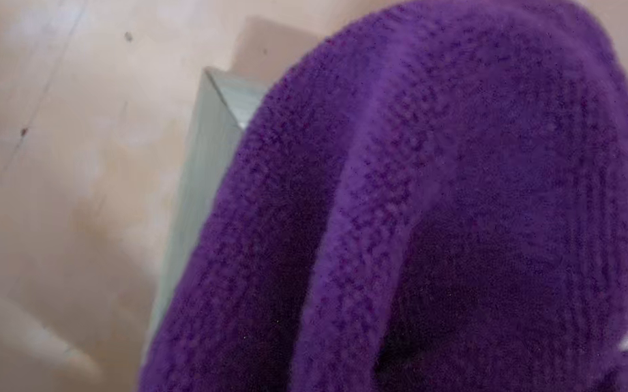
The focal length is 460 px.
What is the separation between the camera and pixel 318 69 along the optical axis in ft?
0.272

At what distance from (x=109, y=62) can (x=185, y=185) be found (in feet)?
0.118

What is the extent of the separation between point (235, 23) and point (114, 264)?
6.4 centimetres

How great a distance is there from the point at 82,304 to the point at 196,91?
0.200ft

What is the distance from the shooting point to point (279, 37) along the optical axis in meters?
0.111

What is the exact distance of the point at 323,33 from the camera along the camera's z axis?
11.0cm

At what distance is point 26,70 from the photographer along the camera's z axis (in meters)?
0.115

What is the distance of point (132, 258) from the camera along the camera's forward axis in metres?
0.118

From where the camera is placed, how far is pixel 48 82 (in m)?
0.115

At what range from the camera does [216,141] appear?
3.95 inches

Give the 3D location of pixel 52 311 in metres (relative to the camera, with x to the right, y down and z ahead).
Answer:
(-0.068, 0.028, 0.121)

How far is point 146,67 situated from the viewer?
0.372 feet

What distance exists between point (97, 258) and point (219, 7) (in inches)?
2.61

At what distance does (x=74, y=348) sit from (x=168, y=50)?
0.249 ft

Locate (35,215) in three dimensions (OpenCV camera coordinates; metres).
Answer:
(-0.071, 0.005, 0.119)

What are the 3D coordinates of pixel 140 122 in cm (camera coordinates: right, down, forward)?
(-4.3, -1.7, 11.5)

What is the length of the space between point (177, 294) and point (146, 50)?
2.48 inches

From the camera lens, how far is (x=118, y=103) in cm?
11.5
